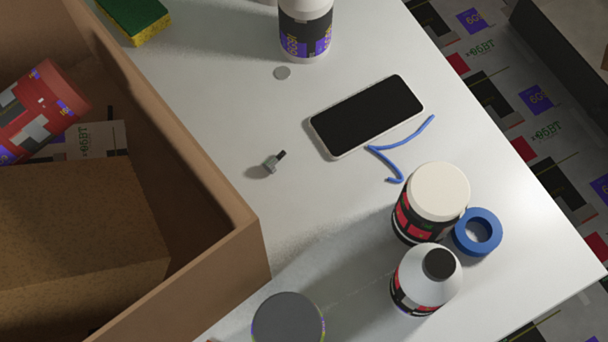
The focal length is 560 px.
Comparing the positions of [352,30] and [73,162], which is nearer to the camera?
[73,162]

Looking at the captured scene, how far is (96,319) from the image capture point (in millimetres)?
539

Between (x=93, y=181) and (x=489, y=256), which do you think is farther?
(x=489, y=256)

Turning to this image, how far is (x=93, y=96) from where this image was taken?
743mm

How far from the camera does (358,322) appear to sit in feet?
2.070

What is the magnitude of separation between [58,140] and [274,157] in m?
0.256

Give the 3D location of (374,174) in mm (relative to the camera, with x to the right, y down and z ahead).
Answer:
(88, 4, 703)

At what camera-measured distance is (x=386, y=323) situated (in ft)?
2.069

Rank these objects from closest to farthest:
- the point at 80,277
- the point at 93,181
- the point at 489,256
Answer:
the point at 80,277, the point at 93,181, the point at 489,256

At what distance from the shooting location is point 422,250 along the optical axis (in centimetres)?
55.9

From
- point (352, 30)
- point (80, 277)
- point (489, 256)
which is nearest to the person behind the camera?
point (80, 277)

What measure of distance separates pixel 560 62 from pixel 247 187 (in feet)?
4.348

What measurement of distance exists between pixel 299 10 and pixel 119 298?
378 millimetres

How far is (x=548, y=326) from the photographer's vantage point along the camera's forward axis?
4.688 feet

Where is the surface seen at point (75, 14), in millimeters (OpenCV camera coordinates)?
(-254, -174, 629)

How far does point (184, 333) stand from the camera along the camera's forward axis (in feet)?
1.877

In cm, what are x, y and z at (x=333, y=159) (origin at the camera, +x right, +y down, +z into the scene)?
(3.7, -1.4, 70.8)

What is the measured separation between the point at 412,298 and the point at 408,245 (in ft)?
0.357

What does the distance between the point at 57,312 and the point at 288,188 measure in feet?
0.979

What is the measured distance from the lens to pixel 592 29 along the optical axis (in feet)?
5.850

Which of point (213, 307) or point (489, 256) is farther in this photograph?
point (489, 256)

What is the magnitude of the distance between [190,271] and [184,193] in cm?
26.4

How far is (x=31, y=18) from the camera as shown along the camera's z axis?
2.166 ft
